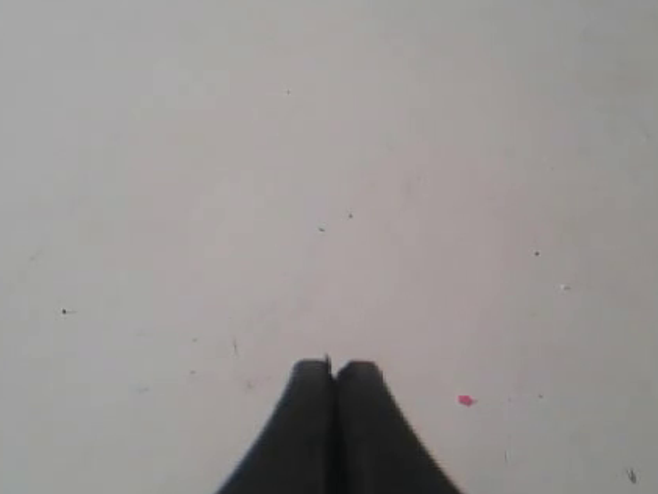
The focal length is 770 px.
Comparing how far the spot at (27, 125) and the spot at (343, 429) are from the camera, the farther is the spot at (27, 125).
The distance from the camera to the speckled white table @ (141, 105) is 37.5 cm.
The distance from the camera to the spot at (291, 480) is 8.4 cm.
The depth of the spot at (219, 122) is 37.0 cm.
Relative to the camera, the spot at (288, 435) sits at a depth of 9.3 cm.
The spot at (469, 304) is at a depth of 30.2 cm.
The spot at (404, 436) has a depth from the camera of 9.3 cm.
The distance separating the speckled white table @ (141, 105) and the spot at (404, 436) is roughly 31.4 cm.
